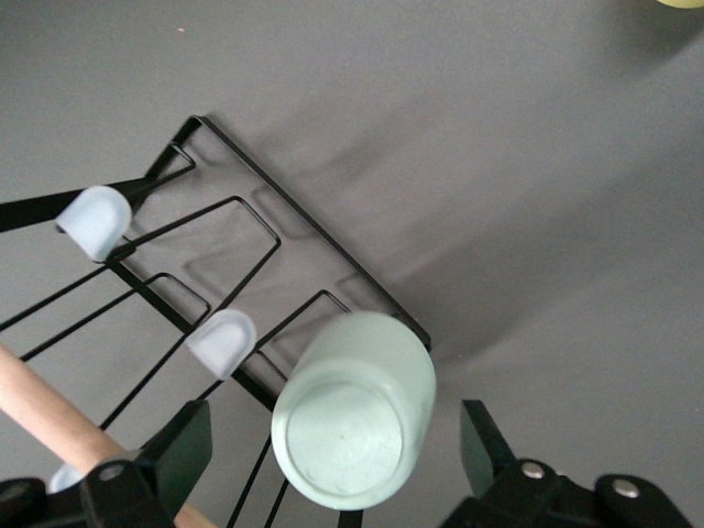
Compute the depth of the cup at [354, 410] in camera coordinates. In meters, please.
I'd say 0.172 m.
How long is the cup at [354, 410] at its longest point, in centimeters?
9.9 cm, roughly.
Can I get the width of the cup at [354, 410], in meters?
0.063 m wide.
